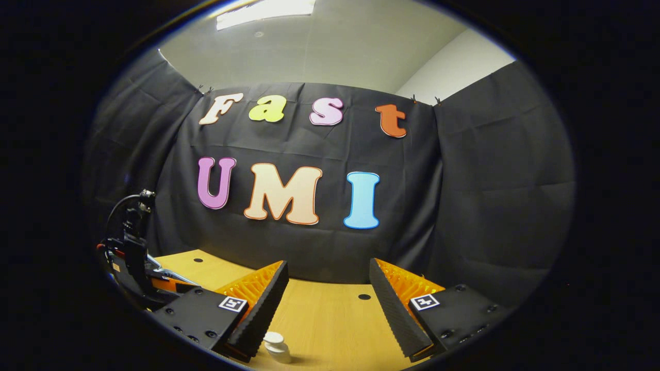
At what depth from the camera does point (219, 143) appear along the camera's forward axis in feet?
2.71

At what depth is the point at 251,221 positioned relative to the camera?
2.465 feet

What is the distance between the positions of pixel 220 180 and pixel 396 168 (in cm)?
98.7

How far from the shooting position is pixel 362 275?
0.74 meters

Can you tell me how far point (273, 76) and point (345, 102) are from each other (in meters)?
2.26

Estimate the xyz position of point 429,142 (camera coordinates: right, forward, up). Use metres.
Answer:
(0.659, 0.915, 0.355)

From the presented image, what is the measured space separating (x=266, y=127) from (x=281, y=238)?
28.35 inches

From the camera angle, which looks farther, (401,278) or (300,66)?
(300,66)

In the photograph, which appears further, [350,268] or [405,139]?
[405,139]

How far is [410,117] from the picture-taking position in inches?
37.61

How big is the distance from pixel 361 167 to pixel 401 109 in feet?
2.05

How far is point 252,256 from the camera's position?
727 mm

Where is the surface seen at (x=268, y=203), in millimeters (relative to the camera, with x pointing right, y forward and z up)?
(-303, 771, -79)

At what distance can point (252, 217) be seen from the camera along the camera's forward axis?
750mm

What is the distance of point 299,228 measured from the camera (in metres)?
0.76

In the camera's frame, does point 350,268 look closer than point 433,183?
Yes

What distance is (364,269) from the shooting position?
0.75 metres
